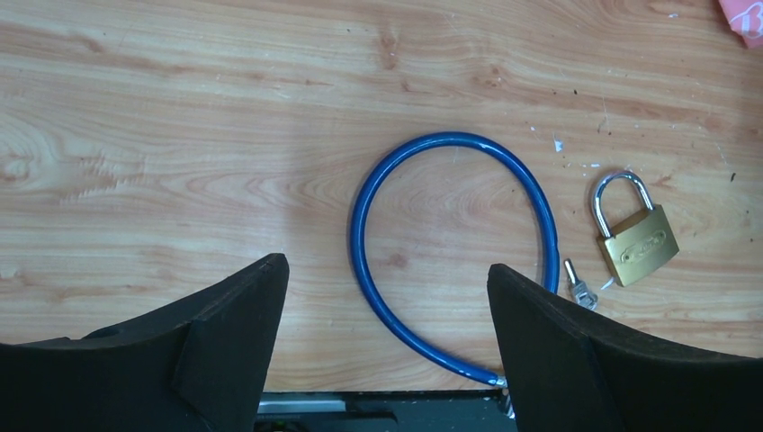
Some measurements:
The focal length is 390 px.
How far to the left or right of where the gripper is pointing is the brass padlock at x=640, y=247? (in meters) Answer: 0.226 meters right
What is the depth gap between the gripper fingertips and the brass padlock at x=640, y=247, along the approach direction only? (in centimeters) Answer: 12.7 centimeters
